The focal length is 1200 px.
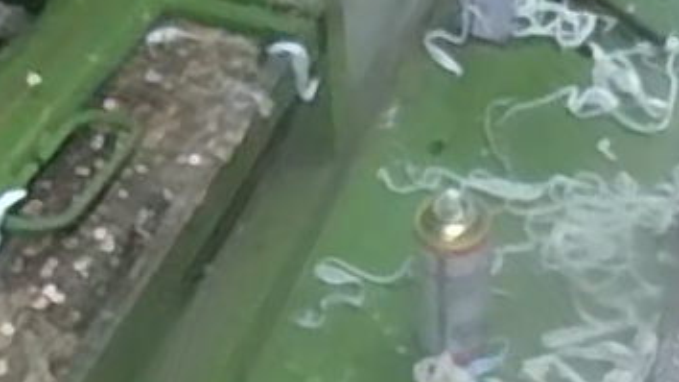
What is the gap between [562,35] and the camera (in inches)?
53.18

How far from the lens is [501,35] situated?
1361mm

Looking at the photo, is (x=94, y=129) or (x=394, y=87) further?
(x=394, y=87)

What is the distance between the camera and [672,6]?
4.584 feet

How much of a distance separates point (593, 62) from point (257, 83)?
58.6 centimetres

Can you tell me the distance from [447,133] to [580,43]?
0.221m

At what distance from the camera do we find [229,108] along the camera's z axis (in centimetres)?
80.1

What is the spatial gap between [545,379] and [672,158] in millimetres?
307

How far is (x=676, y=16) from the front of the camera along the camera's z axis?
4.539 ft

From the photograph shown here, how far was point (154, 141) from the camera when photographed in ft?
2.543

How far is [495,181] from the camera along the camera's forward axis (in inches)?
46.05

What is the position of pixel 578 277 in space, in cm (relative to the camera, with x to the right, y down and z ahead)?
(21.6, 7.9, 108.0)

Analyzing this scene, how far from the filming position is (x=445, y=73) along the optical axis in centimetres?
128.9

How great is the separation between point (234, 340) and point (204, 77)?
29.2 centimetres

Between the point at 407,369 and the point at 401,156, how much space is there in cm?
25.4

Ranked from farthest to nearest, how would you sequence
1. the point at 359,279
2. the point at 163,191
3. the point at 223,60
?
1. the point at 359,279
2. the point at 223,60
3. the point at 163,191

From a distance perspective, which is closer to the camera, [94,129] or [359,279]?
[94,129]

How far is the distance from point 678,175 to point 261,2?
1.582ft

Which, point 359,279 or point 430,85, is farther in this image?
point 430,85

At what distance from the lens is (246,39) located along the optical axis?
85.2 cm

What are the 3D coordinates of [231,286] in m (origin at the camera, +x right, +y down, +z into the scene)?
(-0.092, 0.082, 1.065)

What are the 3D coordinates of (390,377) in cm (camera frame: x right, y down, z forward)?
(4.4, 15.6, 102.5)

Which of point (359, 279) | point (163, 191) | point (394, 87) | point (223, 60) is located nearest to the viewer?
point (163, 191)
